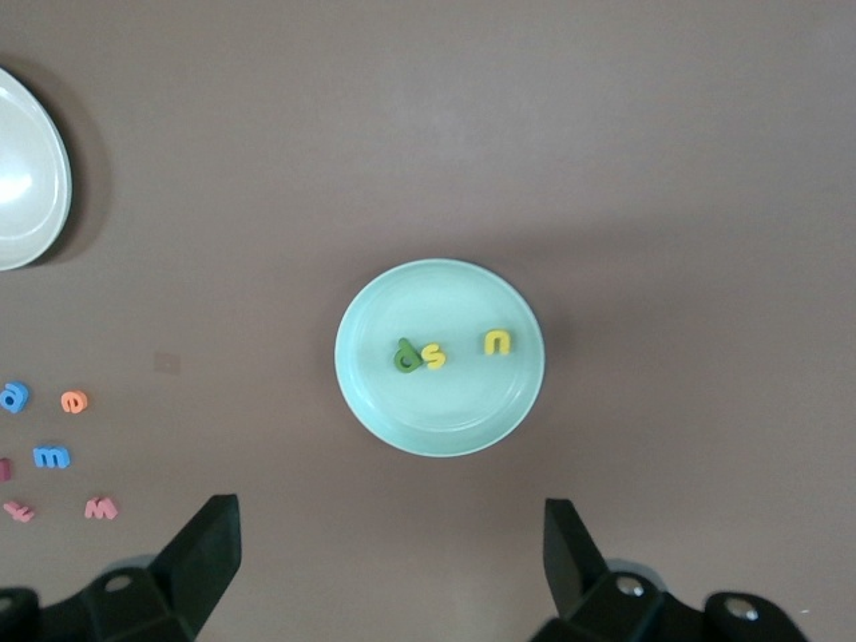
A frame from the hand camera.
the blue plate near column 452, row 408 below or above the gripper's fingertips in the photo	Above
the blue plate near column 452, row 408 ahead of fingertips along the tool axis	14.0 inches
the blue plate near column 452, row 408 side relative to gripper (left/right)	Right
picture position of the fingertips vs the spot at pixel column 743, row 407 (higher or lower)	Lower
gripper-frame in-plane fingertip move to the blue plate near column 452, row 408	1.4 inches right and 2.7 inches down
